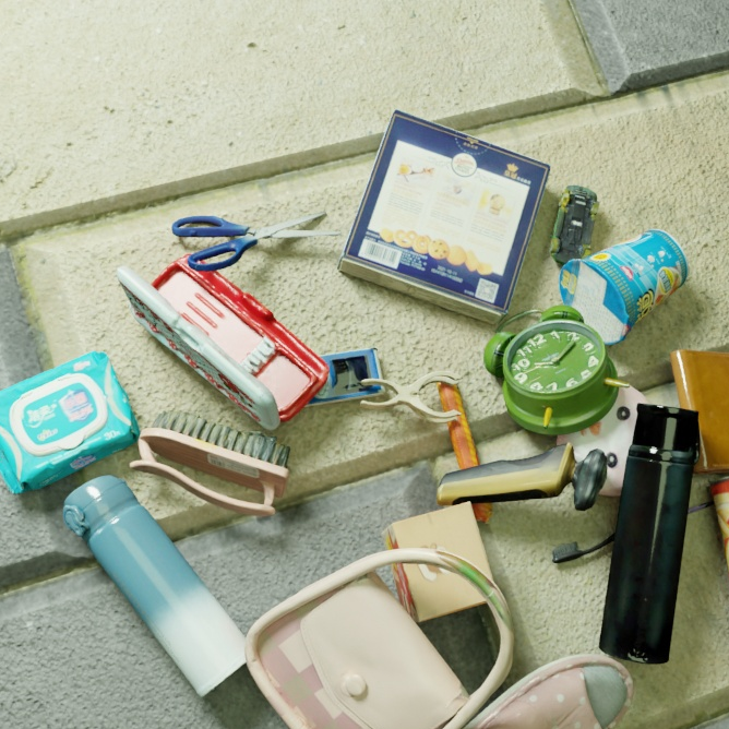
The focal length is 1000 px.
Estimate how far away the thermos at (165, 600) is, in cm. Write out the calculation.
Opposite edges: (81, 485), (230, 676)
Actual size across the line of sight ≈ 22.1 cm
Apparent size = sqrt((230 - 81)^2 + (676 - 485)^2) = 242 px
Depth = focal length * actual size / apparent size = 1000 * 22.1 / 242 = 91.3 cm
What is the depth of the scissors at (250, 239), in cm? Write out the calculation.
Opposite edges: (177, 236), (337, 232)
Actual size across the line of sight ≈ 16.2 cm
Apparent size = sqrt((337 - 177)^2 + (236 - 232)^2) = 160 px
Depth = focal length * actual size / apparent size = 1000 * 16.2 / 160 = 101.2 cm
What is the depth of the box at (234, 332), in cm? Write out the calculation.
Opposite edges: (119, 267), (296, 415)
Actual size across the line of sight ≈ 21.8 cm
Apparent size = sqrt((296 - 119)^2 + (415 - 267)^2) = 231 px
Depth = focal length * actual size / apparent size = 1000 * 21.8 / 231 = 94.4 cm
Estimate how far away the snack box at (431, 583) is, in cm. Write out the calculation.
Opposite edges: (424, 513), (453, 613)
Actual size across the line of sight ≈ 9.8 cm
Apparent size = sqrt((453 - 424)^2 + (613 - 513)^2) = 104 px
Depth = focal length * actual size / apparent size = 1000 * 9.8 / 104 = 94.2 cm
